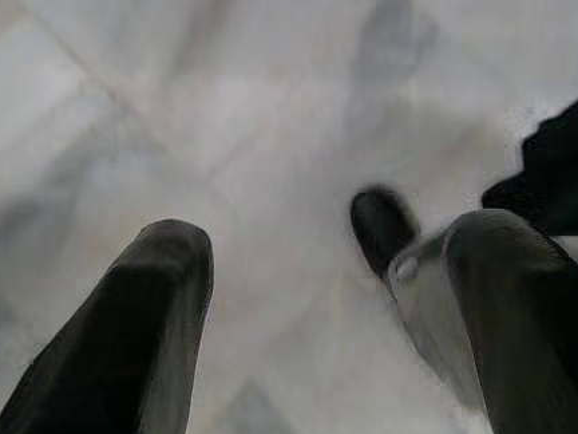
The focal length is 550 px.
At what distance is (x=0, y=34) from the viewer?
0.66m

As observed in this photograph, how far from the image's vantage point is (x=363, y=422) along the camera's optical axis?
64.8 cm

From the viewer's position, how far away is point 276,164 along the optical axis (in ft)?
2.10

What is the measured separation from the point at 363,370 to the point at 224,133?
32.5cm

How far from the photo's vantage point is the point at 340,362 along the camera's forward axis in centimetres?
64.6

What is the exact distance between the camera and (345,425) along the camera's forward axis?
650 mm

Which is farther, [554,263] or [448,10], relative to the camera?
[448,10]

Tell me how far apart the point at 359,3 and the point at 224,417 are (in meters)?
0.52

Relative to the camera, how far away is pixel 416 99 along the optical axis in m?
0.63

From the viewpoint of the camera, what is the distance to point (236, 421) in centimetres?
65.9

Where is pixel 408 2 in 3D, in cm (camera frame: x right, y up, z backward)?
(13.9, 24.8, -62.3)

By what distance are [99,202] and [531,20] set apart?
0.55 metres

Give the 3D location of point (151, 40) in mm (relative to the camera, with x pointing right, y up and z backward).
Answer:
(-162, 208, -644)

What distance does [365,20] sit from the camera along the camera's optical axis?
626mm

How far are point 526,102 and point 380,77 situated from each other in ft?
0.56

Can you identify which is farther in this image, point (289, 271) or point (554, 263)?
point (289, 271)

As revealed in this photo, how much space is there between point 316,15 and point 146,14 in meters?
0.20

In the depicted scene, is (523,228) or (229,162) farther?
(229,162)

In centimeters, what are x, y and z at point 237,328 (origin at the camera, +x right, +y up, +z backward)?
(-6.1, -13.4, -65.2)

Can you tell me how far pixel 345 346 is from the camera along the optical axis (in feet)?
2.11

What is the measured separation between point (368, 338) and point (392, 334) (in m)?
0.03
